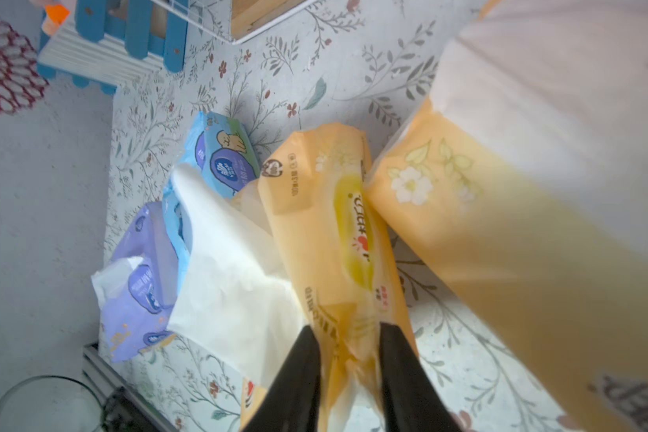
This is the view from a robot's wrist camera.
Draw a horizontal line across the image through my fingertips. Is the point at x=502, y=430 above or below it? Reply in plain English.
The point at x=502, y=430 appears below the fingertips in the image.
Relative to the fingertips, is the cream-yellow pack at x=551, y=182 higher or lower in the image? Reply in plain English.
The cream-yellow pack at x=551, y=182 is higher in the image.
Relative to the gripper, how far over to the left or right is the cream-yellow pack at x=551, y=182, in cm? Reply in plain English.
The horizontal offset in the image from the tool tip to the cream-yellow pack at x=551, y=182 is 5.5 cm to the right.
